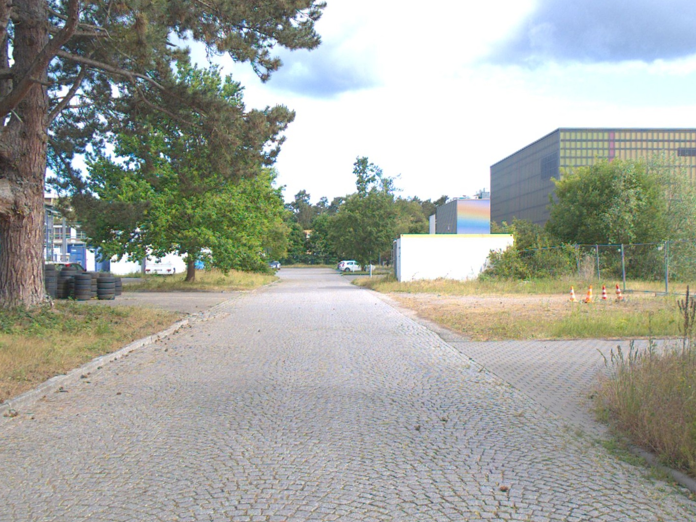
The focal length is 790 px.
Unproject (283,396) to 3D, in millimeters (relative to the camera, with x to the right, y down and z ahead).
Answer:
(-741, 1483, 9057)

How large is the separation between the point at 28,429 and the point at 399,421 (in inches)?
140

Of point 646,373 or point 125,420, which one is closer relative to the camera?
point 125,420

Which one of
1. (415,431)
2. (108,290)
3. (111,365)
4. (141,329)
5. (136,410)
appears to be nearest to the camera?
(415,431)

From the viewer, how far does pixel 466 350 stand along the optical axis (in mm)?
13961

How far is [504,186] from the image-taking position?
7371 centimetres

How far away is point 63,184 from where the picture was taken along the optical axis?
2463 centimetres

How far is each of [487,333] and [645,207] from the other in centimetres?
2714

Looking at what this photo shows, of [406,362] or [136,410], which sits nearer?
[136,410]

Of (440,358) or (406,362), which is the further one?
(440,358)

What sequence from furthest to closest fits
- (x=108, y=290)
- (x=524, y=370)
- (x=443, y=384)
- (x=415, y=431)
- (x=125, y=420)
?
(x=108, y=290) > (x=524, y=370) > (x=443, y=384) > (x=125, y=420) > (x=415, y=431)

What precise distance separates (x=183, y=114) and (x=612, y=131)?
4316 cm

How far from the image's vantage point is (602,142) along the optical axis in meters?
57.1

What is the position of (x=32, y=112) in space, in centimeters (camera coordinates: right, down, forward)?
(-673, -301, 1687)

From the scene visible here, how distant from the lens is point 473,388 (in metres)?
9.59

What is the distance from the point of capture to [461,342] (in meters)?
15.2

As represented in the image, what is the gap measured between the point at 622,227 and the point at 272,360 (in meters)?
37.0

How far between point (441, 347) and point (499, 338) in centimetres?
248

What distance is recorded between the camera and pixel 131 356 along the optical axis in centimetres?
1334

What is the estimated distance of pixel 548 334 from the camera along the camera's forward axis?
1633 centimetres

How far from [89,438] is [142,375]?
4076mm

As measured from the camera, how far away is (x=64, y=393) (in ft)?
32.3

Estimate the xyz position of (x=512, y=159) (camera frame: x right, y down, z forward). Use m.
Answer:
(14.66, -8.61, 70.54)
